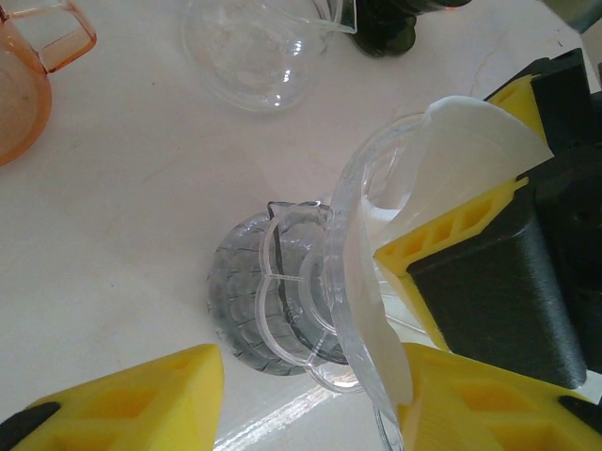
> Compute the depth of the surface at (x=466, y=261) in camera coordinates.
About 9.2 cm
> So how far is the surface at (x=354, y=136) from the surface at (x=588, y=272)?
About 25.5 cm
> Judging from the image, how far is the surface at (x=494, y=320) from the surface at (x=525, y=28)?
About 53.6 cm
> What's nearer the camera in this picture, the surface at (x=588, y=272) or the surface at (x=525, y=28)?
The surface at (x=588, y=272)
